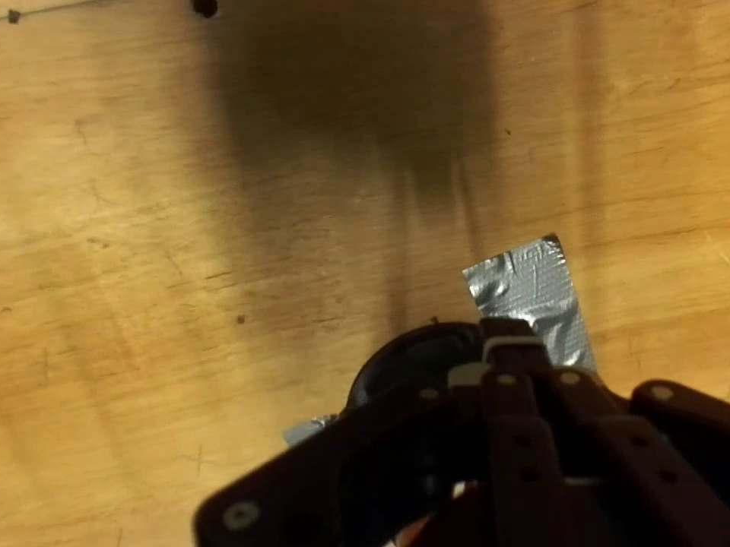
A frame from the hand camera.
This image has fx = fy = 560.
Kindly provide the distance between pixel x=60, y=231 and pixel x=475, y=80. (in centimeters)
18.5 centimeters
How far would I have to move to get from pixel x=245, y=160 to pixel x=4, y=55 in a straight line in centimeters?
9.3 centimeters
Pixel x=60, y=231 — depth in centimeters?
24.4 centimeters
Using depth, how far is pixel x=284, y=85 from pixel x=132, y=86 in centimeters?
5.8 centimeters
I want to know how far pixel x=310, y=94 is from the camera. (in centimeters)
23.1 centimeters
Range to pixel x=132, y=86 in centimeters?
22.6 centimeters
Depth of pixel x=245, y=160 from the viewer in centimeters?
23.9 centimeters
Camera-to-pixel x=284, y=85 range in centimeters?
22.9 centimeters
